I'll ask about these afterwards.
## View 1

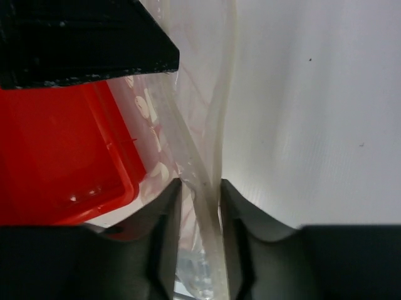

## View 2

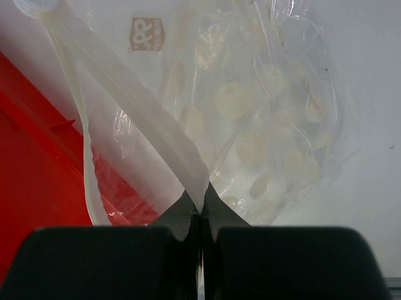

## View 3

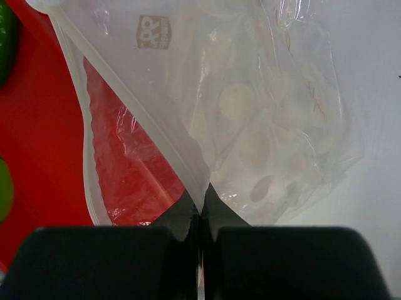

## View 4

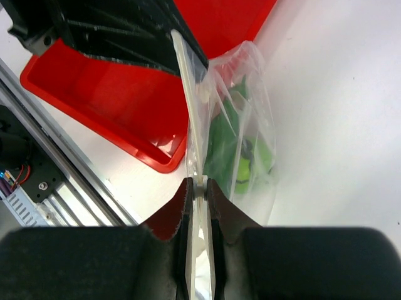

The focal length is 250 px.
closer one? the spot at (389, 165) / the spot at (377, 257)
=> spot at (377, 257)
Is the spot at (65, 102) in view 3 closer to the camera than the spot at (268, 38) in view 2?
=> No.
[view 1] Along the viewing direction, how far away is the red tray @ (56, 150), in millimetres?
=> 388
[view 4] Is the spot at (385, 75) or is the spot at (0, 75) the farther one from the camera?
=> spot at (0, 75)
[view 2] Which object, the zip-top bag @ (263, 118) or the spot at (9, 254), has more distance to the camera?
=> spot at (9, 254)
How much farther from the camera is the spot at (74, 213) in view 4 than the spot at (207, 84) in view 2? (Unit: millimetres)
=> 153
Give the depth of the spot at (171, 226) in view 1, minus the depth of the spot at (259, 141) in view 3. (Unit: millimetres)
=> -193
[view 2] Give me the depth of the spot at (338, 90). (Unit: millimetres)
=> 268
